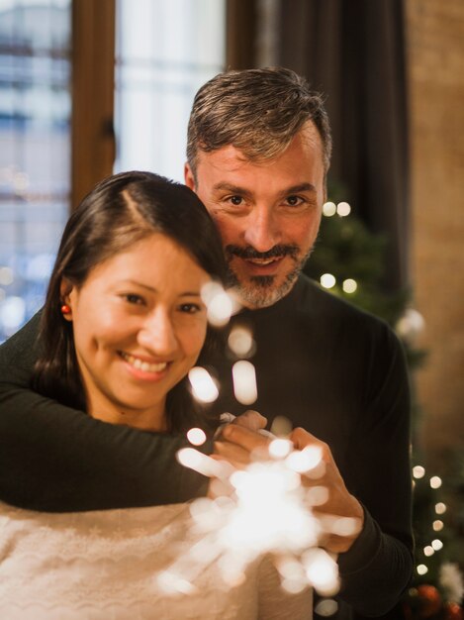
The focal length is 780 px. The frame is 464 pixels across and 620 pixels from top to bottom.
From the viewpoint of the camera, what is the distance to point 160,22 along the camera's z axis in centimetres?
246

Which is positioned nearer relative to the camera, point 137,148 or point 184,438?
point 184,438

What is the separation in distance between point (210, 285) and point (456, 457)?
206 cm

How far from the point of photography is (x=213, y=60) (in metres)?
2.49

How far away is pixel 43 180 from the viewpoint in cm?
239

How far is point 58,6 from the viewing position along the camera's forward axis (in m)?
2.35

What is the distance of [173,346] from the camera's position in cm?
61

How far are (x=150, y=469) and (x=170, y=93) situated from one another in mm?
1772

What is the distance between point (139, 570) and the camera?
2.08 ft

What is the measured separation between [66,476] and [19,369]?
104 millimetres

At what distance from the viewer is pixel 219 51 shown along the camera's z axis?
99.5 inches

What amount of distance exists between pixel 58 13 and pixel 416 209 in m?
1.36

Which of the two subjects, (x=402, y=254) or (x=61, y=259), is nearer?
(x=61, y=259)

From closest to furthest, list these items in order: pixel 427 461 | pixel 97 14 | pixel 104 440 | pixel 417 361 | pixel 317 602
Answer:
pixel 104 440
pixel 317 602
pixel 417 361
pixel 97 14
pixel 427 461

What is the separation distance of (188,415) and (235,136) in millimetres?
251

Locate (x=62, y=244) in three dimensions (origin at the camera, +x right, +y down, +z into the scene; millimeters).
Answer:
(-137, -53, 634)

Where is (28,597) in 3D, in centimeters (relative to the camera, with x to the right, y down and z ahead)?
(-16, 22, 61)

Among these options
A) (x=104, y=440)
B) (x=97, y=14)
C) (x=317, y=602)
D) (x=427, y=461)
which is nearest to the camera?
(x=104, y=440)

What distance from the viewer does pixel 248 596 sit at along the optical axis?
2.31 feet

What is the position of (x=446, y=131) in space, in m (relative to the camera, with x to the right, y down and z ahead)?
(0.77, -0.64, 2.82)

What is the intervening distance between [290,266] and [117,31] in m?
1.83

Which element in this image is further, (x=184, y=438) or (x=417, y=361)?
(x=417, y=361)

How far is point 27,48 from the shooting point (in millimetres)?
2357
